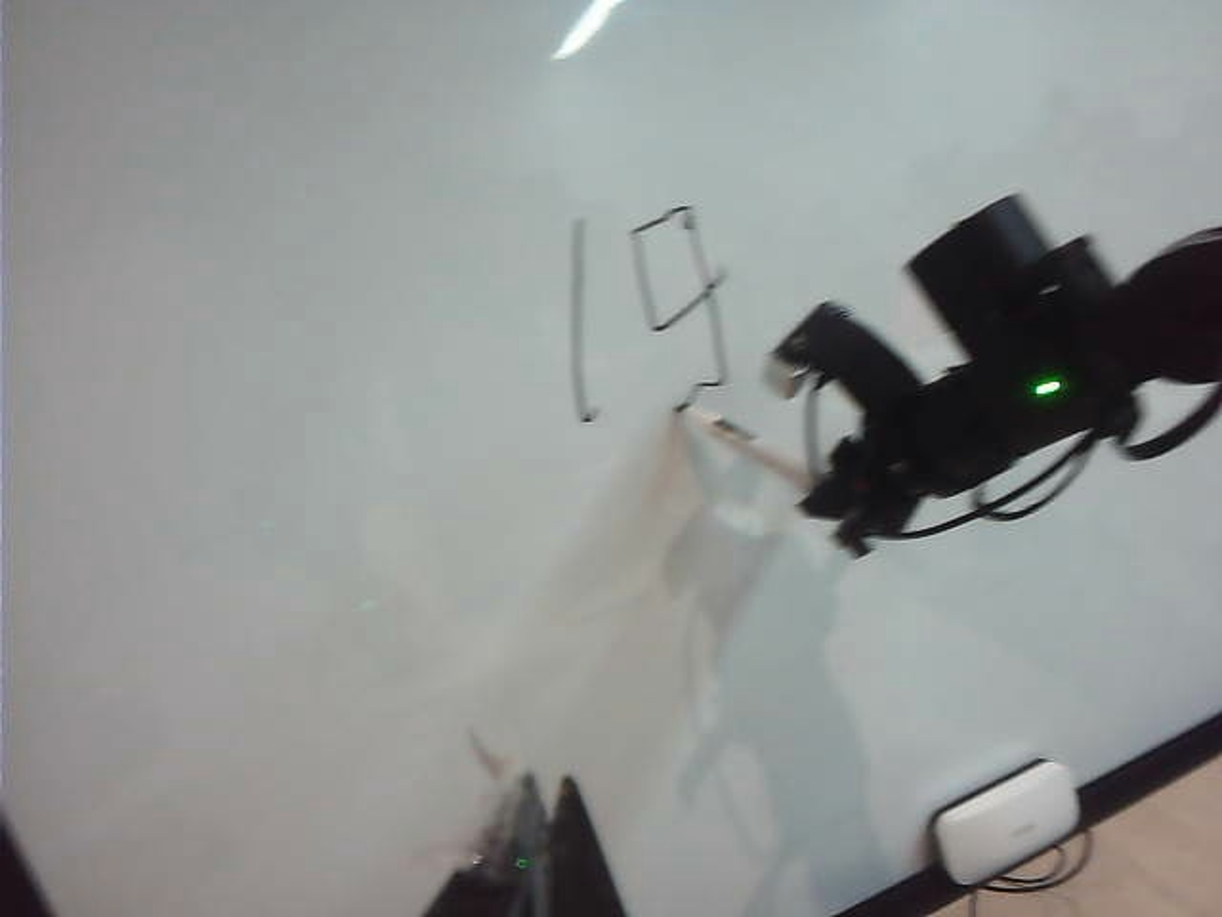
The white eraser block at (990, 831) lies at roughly 0.694 metres from the camera.
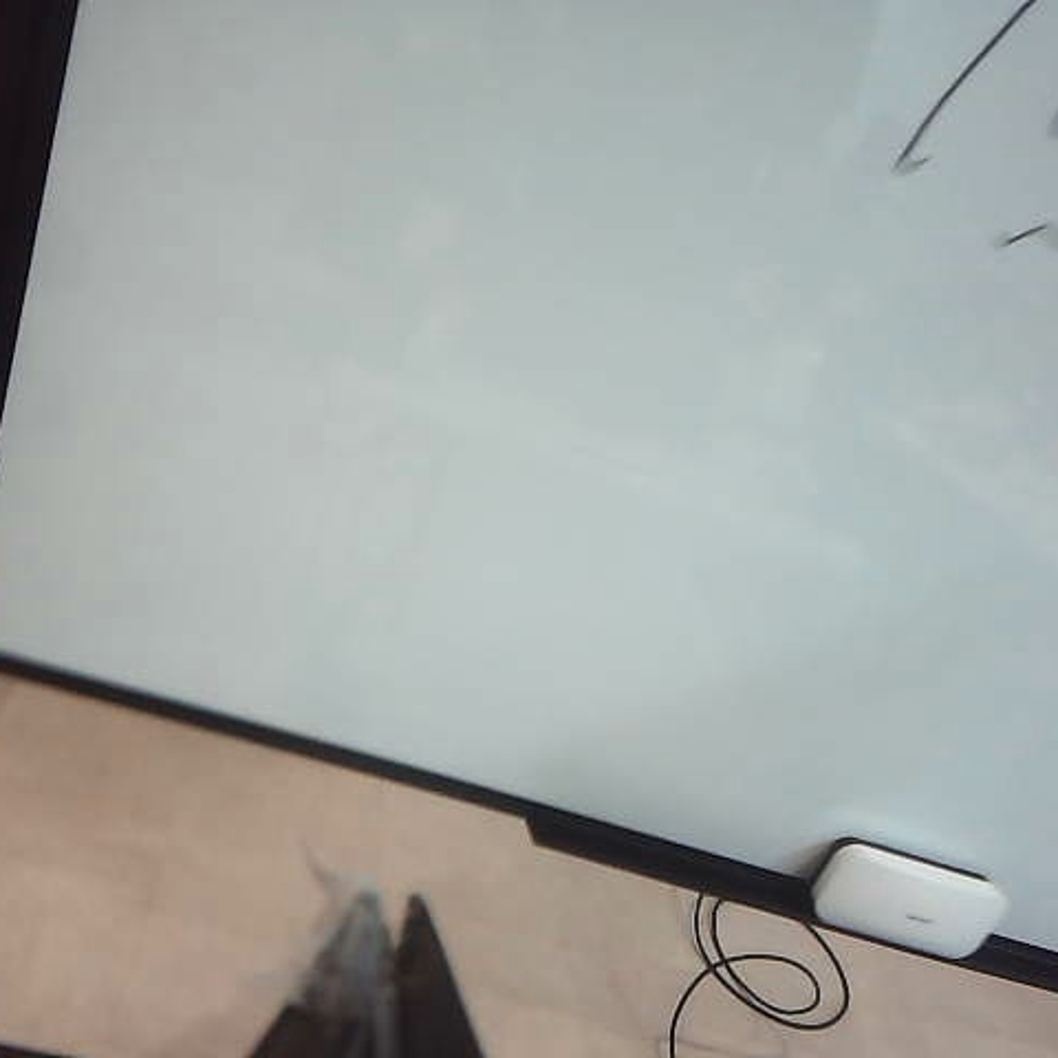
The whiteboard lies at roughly 0.560 metres from the camera.
